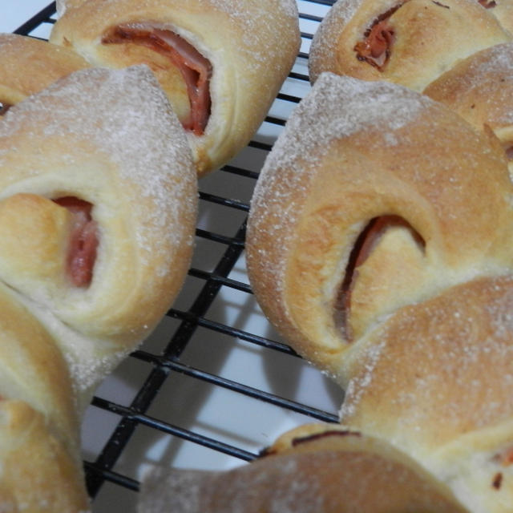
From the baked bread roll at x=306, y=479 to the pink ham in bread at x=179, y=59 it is 6.3 inches.
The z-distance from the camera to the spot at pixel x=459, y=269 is 10.8 inches.
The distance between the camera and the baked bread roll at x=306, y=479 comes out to 9.0 inches.
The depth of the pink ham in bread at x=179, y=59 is 13.5 inches.
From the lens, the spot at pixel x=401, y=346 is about 10.4 inches away.
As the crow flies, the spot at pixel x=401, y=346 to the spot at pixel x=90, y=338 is 3.1 inches.
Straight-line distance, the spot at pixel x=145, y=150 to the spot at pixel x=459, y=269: 3.5 inches.
